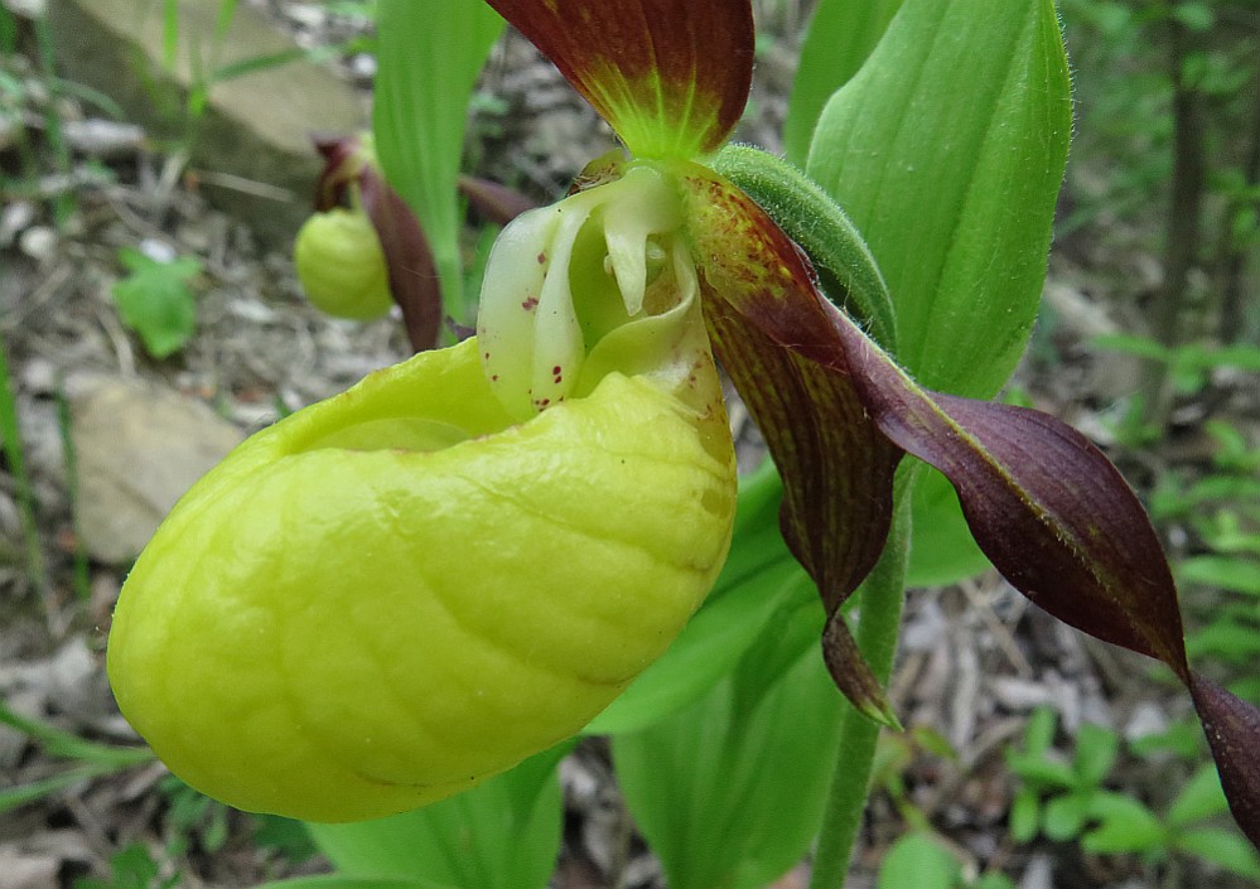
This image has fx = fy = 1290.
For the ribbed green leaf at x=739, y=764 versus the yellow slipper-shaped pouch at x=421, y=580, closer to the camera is the yellow slipper-shaped pouch.
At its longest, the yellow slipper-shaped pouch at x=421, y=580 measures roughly 3 cm.
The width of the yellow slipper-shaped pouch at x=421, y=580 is 2 cm.
